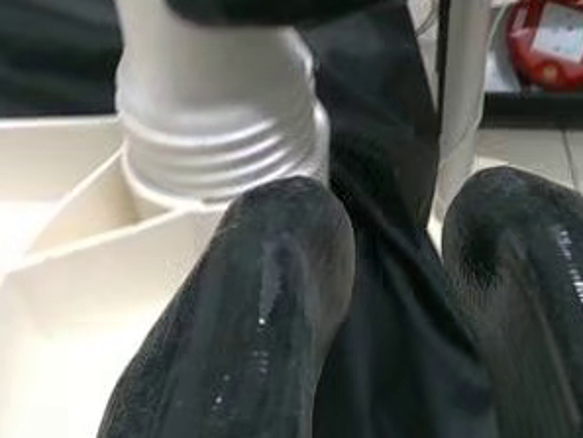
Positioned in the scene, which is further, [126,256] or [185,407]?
[126,256]

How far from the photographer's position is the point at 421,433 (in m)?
0.17

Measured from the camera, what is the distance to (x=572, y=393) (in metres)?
0.06

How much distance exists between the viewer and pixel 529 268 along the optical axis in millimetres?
72

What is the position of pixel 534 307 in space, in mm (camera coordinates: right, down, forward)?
(21, 8, 69)

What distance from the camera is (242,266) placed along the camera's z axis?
75mm

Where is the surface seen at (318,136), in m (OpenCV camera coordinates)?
(0.008, -0.023, 0.222)

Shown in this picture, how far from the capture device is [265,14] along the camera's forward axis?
159mm

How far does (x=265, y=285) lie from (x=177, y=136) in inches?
5.17

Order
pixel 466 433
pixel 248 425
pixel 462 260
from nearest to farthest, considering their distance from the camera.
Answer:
pixel 248 425 < pixel 462 260 < pixel 466 433

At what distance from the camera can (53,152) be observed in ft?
0.79

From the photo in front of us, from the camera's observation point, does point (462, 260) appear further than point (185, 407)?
Yes

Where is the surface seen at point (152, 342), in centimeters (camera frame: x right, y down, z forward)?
(-1.2, 1.1, 7.1)

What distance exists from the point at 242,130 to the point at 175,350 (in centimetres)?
13.4

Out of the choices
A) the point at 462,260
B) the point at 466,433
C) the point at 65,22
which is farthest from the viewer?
the point at 65,22

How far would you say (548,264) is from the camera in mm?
70

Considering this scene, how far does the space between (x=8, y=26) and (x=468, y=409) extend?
9.05 inches

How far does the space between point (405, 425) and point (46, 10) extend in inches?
8.72

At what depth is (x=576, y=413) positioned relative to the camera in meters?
0.06

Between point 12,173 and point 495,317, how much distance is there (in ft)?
0.64

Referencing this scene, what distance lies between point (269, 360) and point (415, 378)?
12.7cm

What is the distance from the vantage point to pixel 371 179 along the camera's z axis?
23.1cm

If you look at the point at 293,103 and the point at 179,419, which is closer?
the point at 179,419
